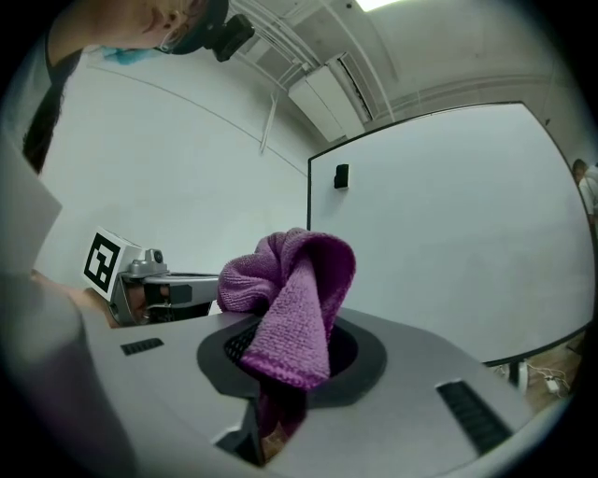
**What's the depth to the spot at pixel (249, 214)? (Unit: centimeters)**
90.6 cm.

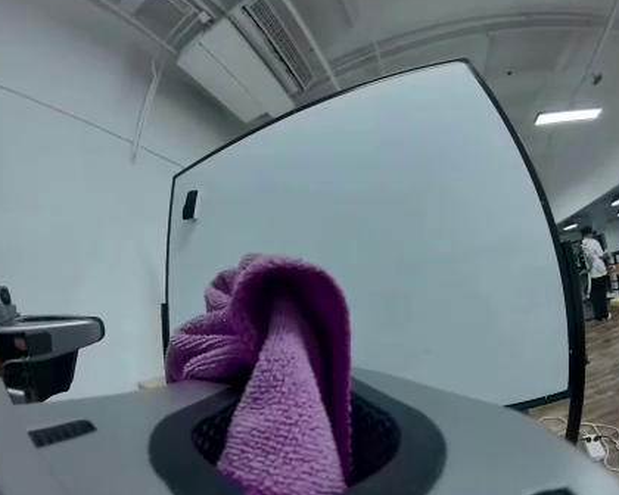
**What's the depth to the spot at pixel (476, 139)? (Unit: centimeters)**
43.6 cm.

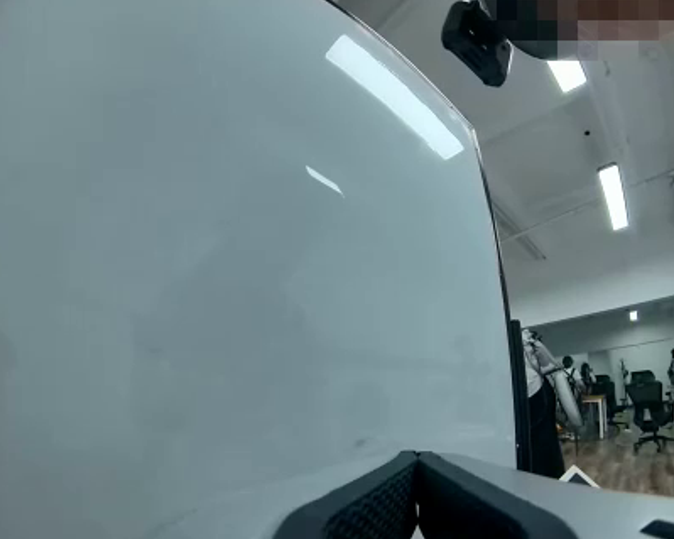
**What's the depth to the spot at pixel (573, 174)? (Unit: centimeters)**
231.6 cm.

